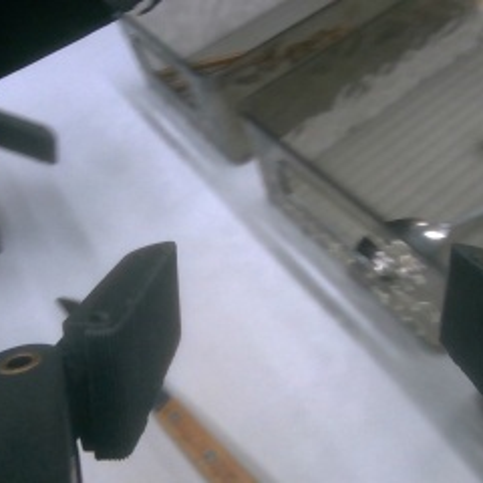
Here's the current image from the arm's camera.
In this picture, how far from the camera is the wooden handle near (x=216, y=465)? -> approximately 0.202 meters
